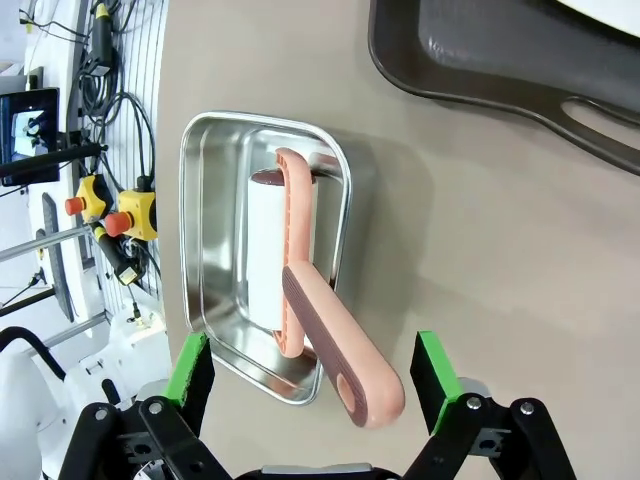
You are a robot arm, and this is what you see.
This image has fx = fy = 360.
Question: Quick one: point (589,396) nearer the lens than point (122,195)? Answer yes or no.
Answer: Yes

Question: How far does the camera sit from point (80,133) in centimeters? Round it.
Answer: 67

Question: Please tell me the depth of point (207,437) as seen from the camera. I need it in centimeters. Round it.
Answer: 45

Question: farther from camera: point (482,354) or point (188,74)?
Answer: point (188,74)

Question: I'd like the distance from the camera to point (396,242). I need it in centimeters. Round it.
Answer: 22

